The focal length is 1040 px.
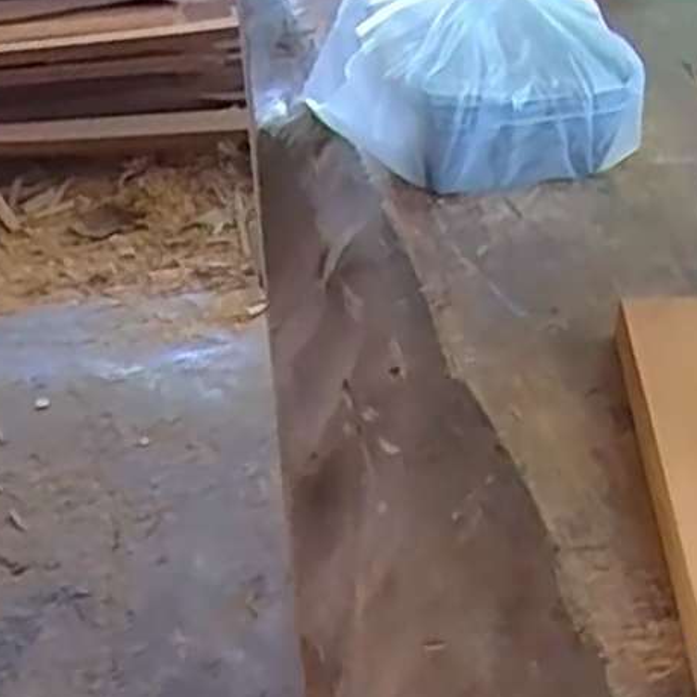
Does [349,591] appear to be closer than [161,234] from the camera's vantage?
Yes

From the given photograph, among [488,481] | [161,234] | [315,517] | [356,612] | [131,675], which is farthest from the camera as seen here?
[161,234]

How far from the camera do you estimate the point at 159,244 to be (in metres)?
1.736

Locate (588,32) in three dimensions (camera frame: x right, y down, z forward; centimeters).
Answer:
(13.6, -17.9, 58.2)

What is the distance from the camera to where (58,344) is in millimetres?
1562

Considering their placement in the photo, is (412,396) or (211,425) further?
(211,425)

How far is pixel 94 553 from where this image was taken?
1298 millimetres

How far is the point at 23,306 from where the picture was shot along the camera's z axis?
5.458 feet

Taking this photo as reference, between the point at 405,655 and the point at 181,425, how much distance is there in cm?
95.6

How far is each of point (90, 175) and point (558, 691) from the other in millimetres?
1565

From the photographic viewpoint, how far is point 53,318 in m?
1.618

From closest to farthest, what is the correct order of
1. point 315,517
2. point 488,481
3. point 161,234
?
point 488,481, point 315,517, point 161,234

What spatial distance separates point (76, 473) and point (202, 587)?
9.94 inches

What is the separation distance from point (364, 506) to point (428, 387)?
0.081m

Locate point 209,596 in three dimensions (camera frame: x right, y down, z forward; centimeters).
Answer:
(-16.4, 29.4, 124.1)

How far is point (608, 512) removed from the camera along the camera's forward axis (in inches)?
18.27

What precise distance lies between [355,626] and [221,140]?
4.459 feet

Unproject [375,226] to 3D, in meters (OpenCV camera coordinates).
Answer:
(0.016, -0.074, 0.631)

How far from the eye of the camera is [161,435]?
141.0 centimetres

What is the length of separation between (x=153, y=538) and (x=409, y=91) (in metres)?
0.866

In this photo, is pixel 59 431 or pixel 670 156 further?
pixel 59 431

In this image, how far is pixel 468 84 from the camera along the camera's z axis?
0.567 metres

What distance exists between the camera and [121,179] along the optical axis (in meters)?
1.819
